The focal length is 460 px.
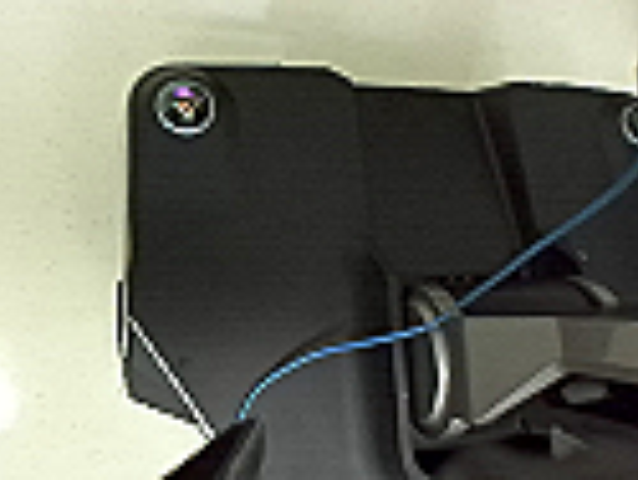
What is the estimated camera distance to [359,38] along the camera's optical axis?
819 millimetres

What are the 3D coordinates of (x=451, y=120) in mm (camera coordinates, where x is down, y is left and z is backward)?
(-146, -161, -559)

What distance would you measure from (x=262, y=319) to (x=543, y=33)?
0.862 metres

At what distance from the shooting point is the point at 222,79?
0.452m

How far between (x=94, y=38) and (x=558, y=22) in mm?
866

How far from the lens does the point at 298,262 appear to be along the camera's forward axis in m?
0.423

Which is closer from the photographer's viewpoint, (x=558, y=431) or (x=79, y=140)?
(x=558, y=431)

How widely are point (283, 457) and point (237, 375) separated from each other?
7.6 cm

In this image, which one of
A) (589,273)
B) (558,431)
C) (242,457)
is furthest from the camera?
(589,273)

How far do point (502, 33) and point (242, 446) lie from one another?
98.1 centimetres

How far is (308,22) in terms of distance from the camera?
0.798m

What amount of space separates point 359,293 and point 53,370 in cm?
47.6

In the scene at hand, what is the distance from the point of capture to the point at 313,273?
0.422 meters

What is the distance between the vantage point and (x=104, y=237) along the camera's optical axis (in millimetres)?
678

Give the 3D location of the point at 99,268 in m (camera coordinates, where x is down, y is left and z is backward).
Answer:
(0.040, 0.315, -0.671)

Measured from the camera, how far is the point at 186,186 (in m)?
0.425

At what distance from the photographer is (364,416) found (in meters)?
0.390

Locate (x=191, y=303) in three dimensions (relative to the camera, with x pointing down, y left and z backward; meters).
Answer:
(0.055, 0.110, -0.401)

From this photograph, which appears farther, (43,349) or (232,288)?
(43,349)

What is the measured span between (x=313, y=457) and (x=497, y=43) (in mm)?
832

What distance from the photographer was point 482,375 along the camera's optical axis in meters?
0.315

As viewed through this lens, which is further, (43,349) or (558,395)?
(43,349)

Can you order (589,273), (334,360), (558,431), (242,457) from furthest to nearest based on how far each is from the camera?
(589,273)
(334,360)
(558,431)
(242,457)
